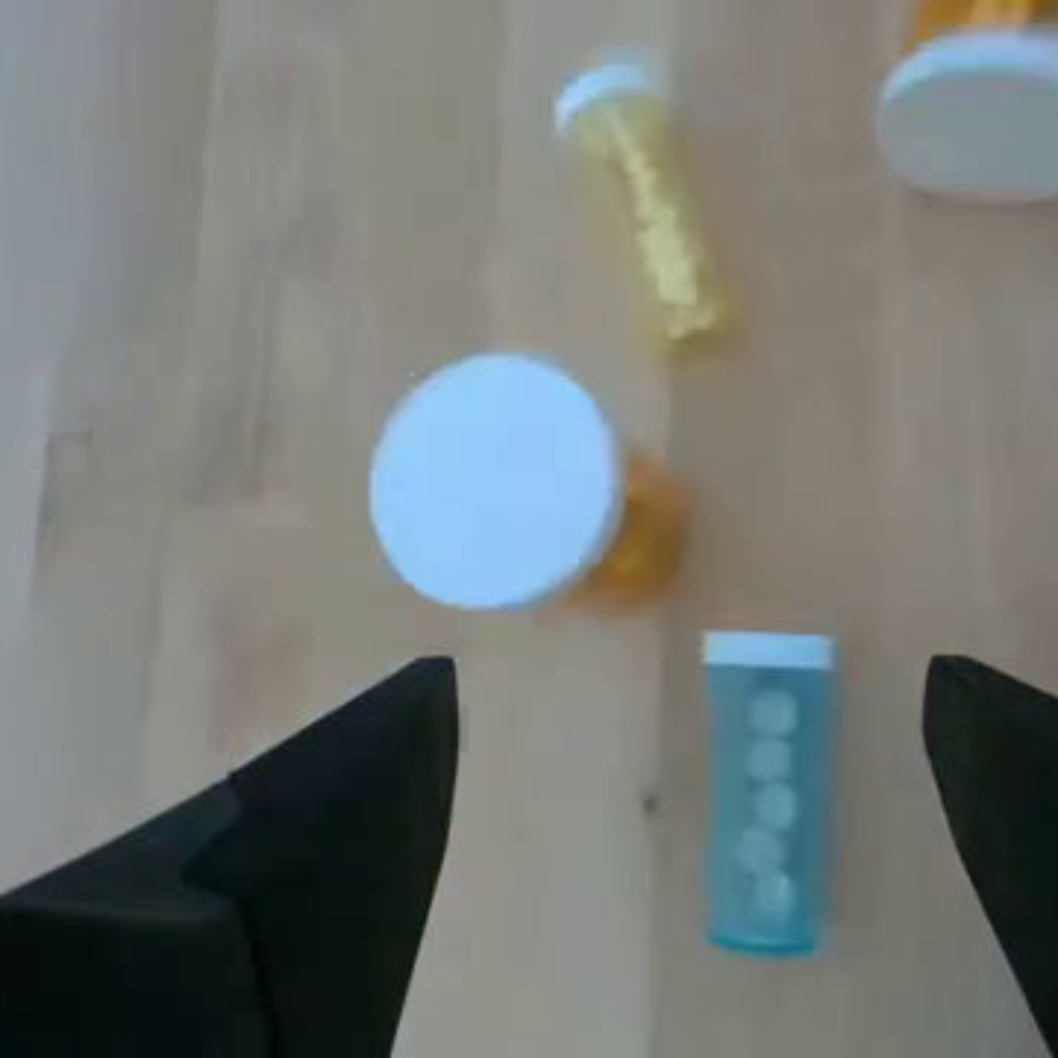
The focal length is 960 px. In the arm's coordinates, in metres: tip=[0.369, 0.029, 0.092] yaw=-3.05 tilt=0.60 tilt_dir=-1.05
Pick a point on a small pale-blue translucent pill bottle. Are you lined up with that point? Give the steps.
Small pale-blue translucent pill bottle: at (768, 665)
Where the gripper would land, going straight down: (775, 712)
Gap right in the image ≈ 0.000 m
Gap up in the image ≈ 0.008 m
Image right, in the arm's axes = (cos(yaw), sin(yaw)) = (cos(-3.05), sin(-3.05)) = (-0.996, -0.091)
Image up, in the arm's axes = (-sin(yaw), cos(yaw)) = (0.091, -0.996)
Move = gap right × image right + gap up × image up = 0.000 × (-0.996, -0.091) + 0.008 × (0.091, -0.996) = (0.001, -0.008) m
New position = tip + move = (0.369, 0.029) + (0.001, -0.008) = (0.370, 0.021) m
Length of the move = √(0.001² + (-0.008)²) = 0.008 m
Lined up (within 0.02 m)? 0.008 < 0.02, so yes
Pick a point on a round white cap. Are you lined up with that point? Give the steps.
Round white cap: at (495, 489)
Where the gripper would land, going straight down: (775, 712)
Gap right in the image ≈ -0.040 m
Gap up in the image ≈ 0.036 m
Image right, in the arm's axes = (cos(yaw), sin(yaw)) = (cos(-3.05), sin(-3.05)) = (-0.996, -0.091)
Image up, in the arm's axes = (-sin(yaw), cos(yaw)) = (0.091, -0.996)
Move = gap right × image right + gap up × image up = -0.040 × (-0.996, -0.091) + 0.036 × (0.091, -0.996) = (0.043, -0.032) m
New position = tip + move = (0.369, 0.029) + (0.043, -0.032) = (0.412, -0.003) m
Length of the move = √(0.043² + (-0.032)²) = 0.054 m
Lined up (within 0.02 m)? 0.054 ≥ 0.02, so no
